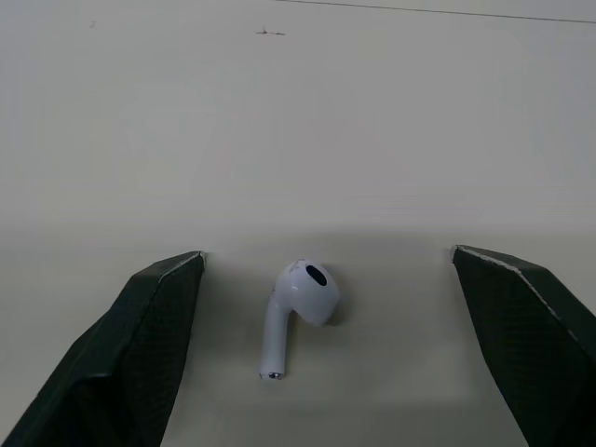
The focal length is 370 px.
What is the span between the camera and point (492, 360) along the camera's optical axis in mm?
81

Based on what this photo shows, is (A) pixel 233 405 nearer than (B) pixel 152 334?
No

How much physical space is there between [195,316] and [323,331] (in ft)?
0.11

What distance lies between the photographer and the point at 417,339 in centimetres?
9.8

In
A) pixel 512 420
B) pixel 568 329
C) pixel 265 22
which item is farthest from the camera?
pixel 265 22

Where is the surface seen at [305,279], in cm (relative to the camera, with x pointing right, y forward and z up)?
(0.2, 9.2, -1.4)

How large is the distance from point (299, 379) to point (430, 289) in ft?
0.15

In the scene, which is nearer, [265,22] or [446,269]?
[446,269]

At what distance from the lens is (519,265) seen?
0.08 m

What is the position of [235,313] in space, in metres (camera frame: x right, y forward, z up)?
(-0.017, 0.098, -0.024)

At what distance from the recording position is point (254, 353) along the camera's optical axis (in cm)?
9.4

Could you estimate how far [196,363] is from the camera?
0.303 feet

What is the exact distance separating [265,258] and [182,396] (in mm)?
41

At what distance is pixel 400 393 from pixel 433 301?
27 mm

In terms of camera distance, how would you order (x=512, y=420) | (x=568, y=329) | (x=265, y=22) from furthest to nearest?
(x=265, y=22), (x=512, y=420), (x=568, y=329)

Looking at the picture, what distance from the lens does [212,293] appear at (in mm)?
100

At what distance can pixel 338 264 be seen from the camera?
0.341 ft

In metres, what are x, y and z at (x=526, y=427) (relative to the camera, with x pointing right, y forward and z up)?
(0.045, 0.070, -0.040)

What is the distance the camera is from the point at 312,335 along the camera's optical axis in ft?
0.32

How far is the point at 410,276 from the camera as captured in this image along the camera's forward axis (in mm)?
105

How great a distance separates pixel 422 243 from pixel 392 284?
0.02 meters

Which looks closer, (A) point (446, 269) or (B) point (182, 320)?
(B) point (182, 320)
